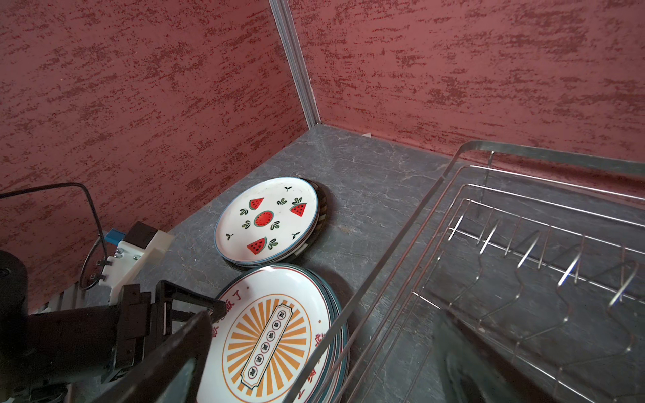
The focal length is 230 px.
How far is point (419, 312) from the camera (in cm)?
28.6
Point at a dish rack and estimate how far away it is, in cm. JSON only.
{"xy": [522, 251], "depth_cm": 30.0}
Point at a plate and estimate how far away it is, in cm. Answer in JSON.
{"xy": [265, 223], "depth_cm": 43.6}
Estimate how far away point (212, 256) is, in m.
0.46
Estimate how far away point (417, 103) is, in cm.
47.9
